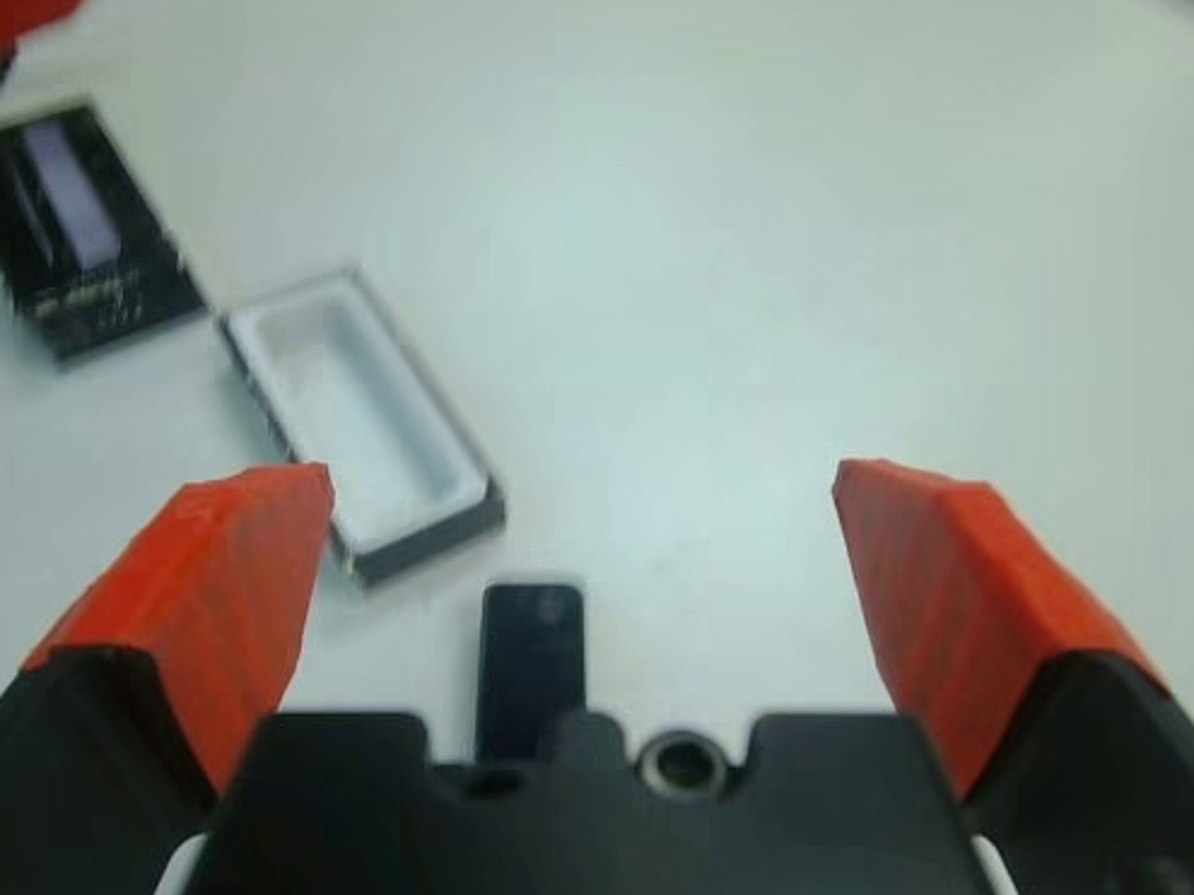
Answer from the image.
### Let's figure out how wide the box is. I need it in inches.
1.8 inches.

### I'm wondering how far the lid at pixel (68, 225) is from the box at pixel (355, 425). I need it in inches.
4.7 inches.

